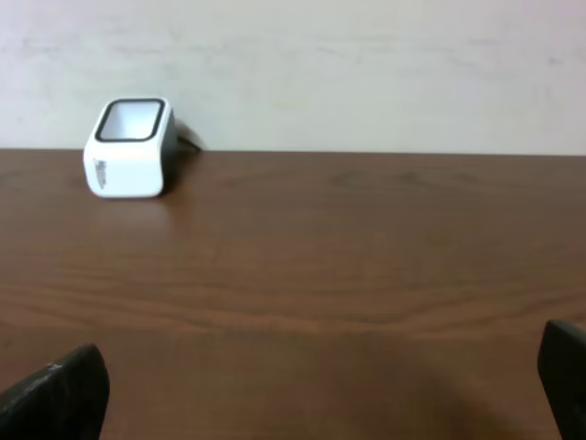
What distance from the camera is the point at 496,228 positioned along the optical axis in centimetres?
44.1

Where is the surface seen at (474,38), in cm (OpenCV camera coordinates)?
(22.5, -22.5, 51.3)

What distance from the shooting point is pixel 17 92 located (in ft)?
1.993

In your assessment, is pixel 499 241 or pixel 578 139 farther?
pixel 578 139

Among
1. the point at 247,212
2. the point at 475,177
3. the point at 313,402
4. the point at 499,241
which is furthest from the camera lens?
the point at 475,177

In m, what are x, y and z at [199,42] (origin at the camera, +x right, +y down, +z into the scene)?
(-0.120, -0.228, 0.548)

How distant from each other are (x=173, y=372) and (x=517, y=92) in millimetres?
526

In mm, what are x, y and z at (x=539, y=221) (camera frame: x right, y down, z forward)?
(268, 2, 449)

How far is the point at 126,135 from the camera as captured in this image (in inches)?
19.82

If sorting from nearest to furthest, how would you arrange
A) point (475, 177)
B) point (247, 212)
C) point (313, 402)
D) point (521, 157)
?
point (313, 402) < point (247, 212) < point (475, 177) < point (521, 157)

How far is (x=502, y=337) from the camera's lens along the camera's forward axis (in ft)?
1.032

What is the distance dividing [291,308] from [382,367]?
88 millimetres

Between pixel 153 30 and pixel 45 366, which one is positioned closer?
pixel 45 366

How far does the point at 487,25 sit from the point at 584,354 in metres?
0.534

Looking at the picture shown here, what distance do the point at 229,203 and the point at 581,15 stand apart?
1.561 feet

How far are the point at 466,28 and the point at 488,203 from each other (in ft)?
0.715

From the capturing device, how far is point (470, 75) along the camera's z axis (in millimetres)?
536

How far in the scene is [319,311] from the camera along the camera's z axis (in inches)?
13.57

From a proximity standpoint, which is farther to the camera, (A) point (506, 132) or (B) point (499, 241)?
(A) point (506, 132)

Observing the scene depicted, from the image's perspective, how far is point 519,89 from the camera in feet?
1.769

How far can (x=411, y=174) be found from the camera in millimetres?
551

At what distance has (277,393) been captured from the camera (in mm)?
281

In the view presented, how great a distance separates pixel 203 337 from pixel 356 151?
37.5 cm
